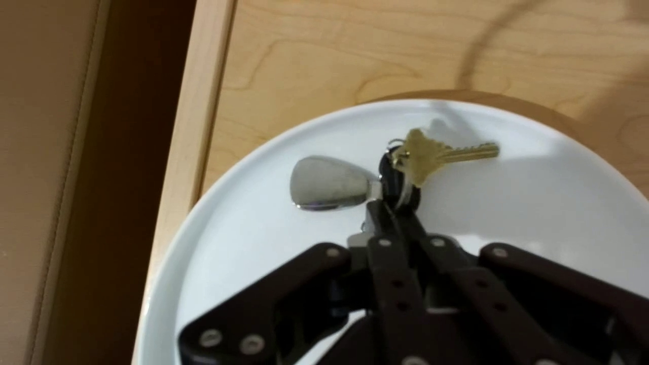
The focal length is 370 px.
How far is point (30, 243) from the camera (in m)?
0.238
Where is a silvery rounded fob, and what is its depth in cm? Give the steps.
Position in the image: (328, 184)
Edges: (334, 158), (334, 209)
Size in the image = 209 − 158 = 51 px
True size ≈ 2.4 cm
Distance from the camera = focal length × true size / size in the image = 370 × 2.4 / 51 = 17.4 cm
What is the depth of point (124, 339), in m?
0.302
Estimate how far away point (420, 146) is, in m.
0.163
